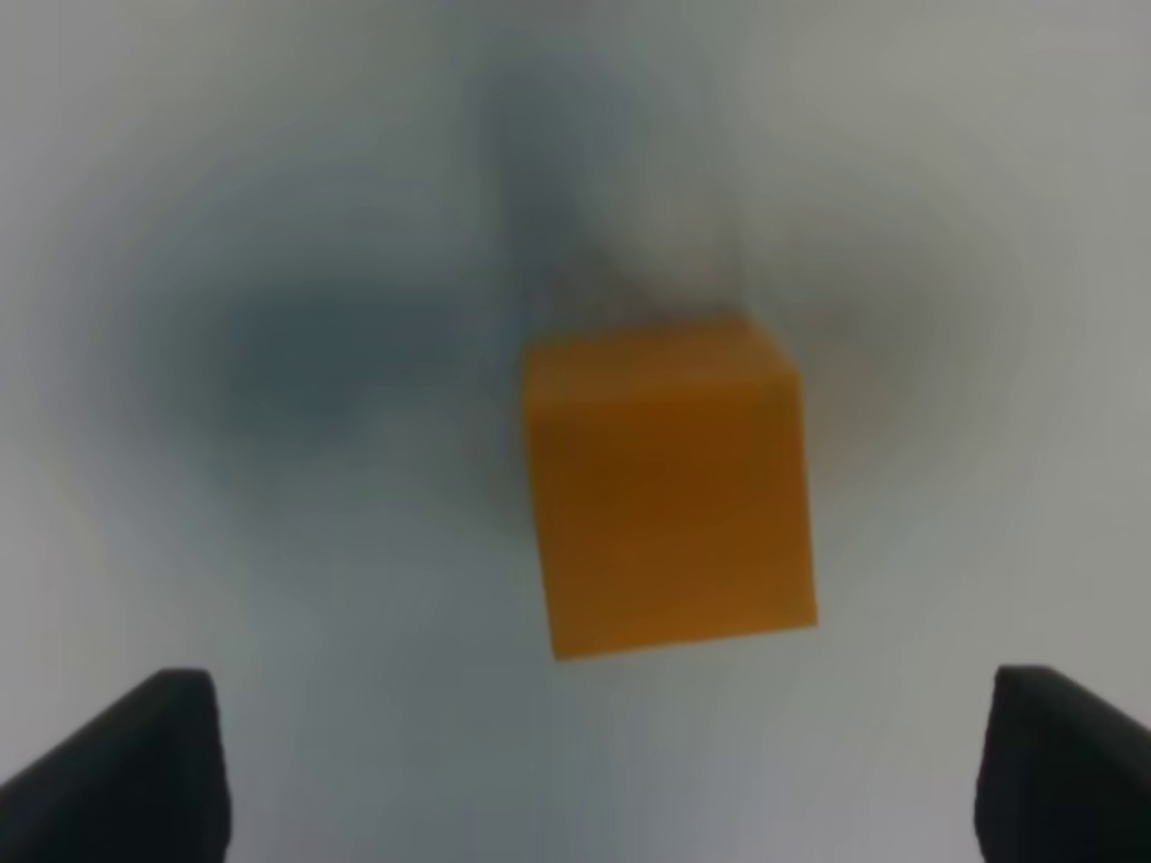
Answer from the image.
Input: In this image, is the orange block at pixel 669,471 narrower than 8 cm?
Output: yes
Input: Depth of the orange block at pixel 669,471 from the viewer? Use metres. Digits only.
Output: 0.156
